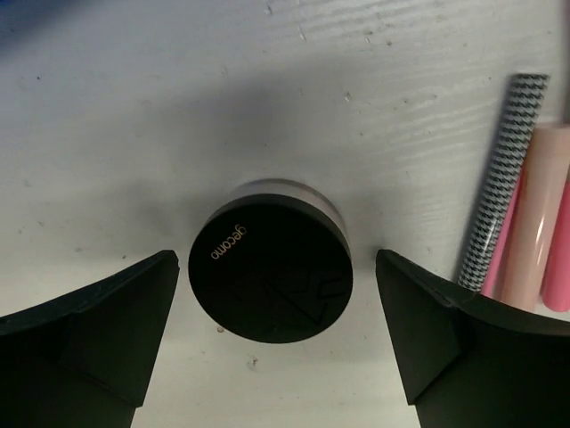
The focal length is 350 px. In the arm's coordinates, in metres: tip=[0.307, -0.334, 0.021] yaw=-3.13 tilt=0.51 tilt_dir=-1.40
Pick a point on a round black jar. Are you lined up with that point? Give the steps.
Round black jar: pixel (270, 283)
Spot straight below the gripper: (273, 257)
Offset right in the image: about 0.002 m
Offset up in the image: about 0.000 m
Image right, in the arm's axes = (cos(yaw), sin(yaw)) = (cos(-3.13), sin(-3.13)) = (-1.000, -0.012)
Image up, in the arm's axes = (-sin(yaw), cos(yaw)) = (0.012, -1.000)
Move = offset right * image right + offset up * image up = 0.002 * (-1.000, -0.012) + 0.000 * (0.012, -1.000) = (-0.002, 0.000) m
Goal = tip + move = (0.307, -0.334) + (-0.002, 0.000) = (0.305, -0.334) m
Length of the move = sqrt((-0.002)^2 + 0.000^2) = 0.002 m
Lined up (within 0.02 m)? 0.002 < 0.02, so yes
